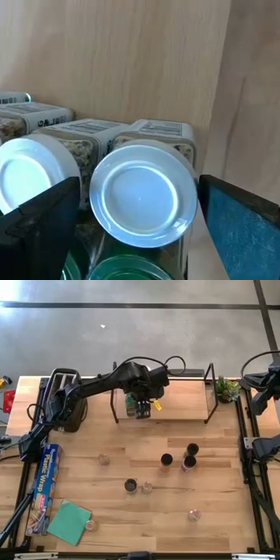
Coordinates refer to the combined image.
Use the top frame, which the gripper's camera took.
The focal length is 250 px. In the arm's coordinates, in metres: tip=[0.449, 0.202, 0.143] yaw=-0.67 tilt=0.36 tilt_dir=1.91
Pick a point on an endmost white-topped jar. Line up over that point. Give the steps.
Endmost white-topped jar: pixel (142, 194)
Where the gripper would land: (138, 186)
Error right in the picture: about 0.004 m
Error up in the picture: about 0.001 m
Picture right, in the arm's axes = (cos(yaw), sin(yaw)) = (cos(-0.67), sin(-0.67)) = (0.784, -0.621)
Picture up, in the arm's axes = (-sin(yaw), cos(yaw)) = (0.621, 0.784)
Move = error right * picture right + error up * picture up = 0.004 * (0.784, -0.621) + 0.001 * (0.621, 0.784) = (0.004, -0.002) m
New position = tip + move = (0.449, 0.202) + (0.004, -0.002) = (0.453, 0.200) m
Distance to move = sqrt(0.004^2 + (-0.002)^2) = 0.004 m
Lined up before the move (within 0.02 m)? 0.004 < 0.02, so yes
